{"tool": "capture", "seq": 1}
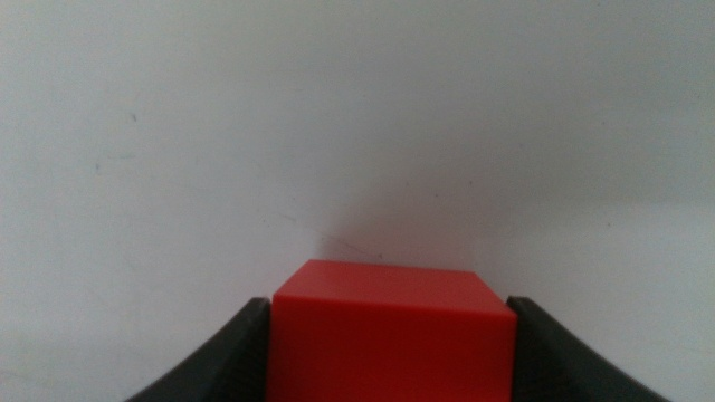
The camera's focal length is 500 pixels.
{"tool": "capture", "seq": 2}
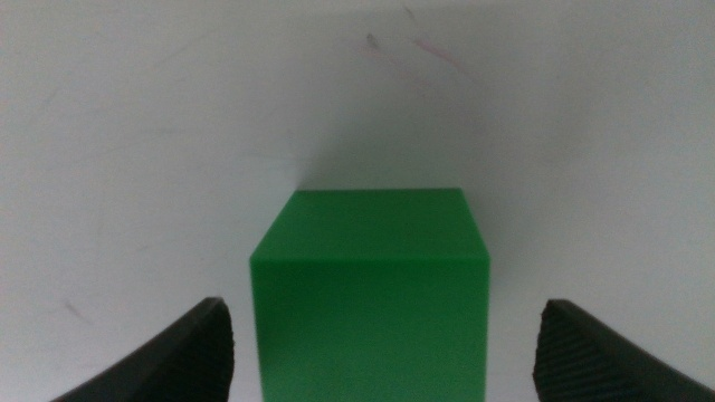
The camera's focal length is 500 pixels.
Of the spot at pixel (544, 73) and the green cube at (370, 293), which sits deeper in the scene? The spot at pixel (544, 73) is further away.
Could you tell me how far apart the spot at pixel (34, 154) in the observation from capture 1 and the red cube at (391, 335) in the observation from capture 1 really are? Looks like 132 millimeters.
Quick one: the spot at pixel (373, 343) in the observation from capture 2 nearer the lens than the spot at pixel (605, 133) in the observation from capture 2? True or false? True.
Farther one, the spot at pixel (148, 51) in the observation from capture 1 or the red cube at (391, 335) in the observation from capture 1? The spot at pixel (148, 51) in the observation from capture 1.
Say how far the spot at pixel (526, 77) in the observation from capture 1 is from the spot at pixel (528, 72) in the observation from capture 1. The distance is about 2 millimeters.
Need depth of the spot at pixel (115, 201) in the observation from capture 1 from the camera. About 162 millimeters.
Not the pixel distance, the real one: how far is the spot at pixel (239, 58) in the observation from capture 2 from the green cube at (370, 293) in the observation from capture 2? My estimate is 86 millimeters.
